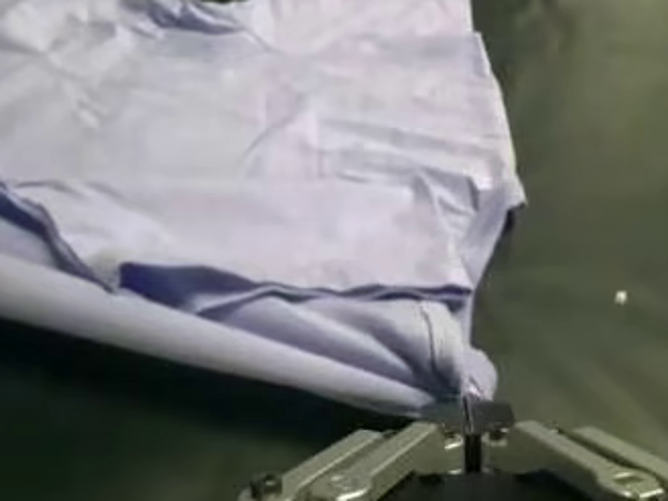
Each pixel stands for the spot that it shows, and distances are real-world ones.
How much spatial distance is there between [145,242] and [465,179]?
15.0 centimetres

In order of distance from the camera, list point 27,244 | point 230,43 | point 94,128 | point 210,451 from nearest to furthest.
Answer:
point 210,451 < point 27,244 < point 94,128 < point 230,43

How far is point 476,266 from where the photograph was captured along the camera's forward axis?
29.8cm

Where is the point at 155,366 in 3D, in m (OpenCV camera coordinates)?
(-0.070, 0.046, 0.281)

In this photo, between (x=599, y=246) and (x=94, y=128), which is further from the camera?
(x=94, y=128)

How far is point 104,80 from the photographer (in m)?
0.42

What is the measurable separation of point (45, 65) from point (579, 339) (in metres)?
0.35

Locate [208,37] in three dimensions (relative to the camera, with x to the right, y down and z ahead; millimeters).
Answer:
(-79, -138, 448)

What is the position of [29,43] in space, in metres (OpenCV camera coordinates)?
(-0.188, -0.129, 0.448)

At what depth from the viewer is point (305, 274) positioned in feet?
0.93

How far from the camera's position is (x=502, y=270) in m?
0.31

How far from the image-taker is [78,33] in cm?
46.0

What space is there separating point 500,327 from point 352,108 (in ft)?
0.54

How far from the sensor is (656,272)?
0.30 m

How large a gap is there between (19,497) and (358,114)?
0.795 ft

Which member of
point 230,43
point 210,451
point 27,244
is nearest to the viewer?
point 210,451

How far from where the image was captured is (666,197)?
1.132ft

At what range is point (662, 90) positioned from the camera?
423 mm

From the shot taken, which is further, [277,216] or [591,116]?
[591,116]

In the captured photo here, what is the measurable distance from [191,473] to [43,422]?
2.43 inches

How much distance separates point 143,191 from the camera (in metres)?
0.33

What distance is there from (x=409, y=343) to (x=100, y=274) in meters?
0.13

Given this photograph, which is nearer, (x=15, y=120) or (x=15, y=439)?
(x=15, y=439)
